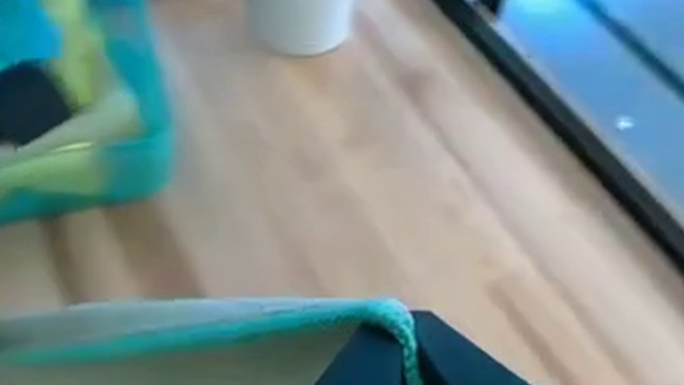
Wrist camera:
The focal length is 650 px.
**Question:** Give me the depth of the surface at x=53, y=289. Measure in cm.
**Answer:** Somewhere near 42.4 cm.

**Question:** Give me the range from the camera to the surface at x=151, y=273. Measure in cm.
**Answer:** Looks like 43.8 cm.

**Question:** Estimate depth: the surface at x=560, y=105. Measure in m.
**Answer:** Somewhere near 0.573 m.

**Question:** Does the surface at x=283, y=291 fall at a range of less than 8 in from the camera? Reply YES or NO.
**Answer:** NO

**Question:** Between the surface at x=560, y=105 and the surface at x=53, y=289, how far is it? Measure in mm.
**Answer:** I'd say 432 mm.

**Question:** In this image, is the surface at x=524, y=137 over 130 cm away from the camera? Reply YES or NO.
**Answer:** NO

